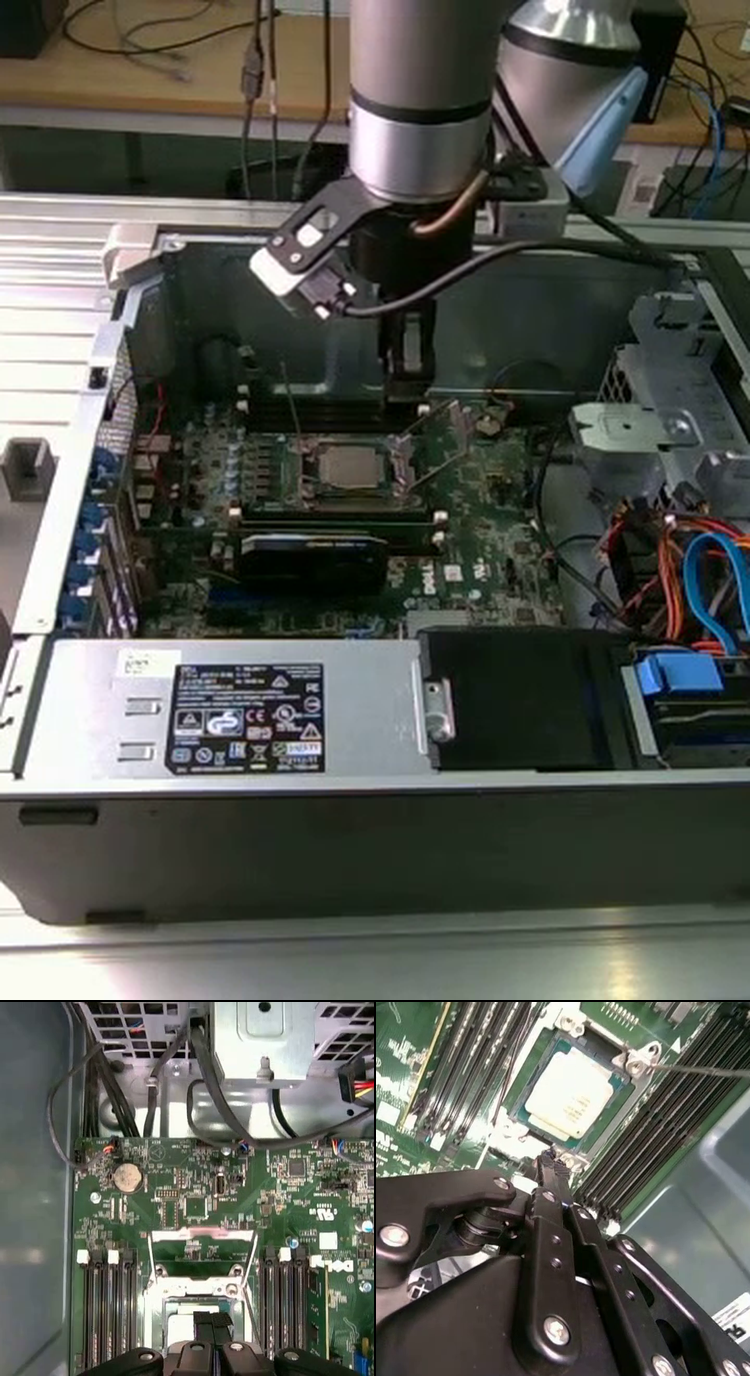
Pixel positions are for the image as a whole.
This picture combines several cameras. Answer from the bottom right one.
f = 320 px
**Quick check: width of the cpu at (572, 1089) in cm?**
around 4.2 centimetres

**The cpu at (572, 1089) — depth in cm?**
around 18.7 centimetres

